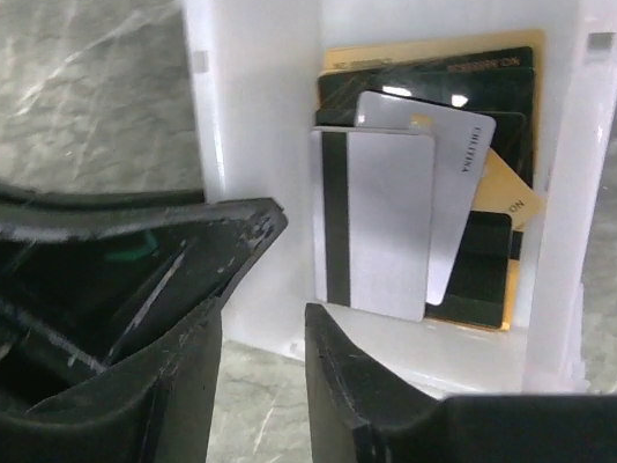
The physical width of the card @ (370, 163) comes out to 0.051 m.
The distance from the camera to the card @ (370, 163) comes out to 0.206 m.
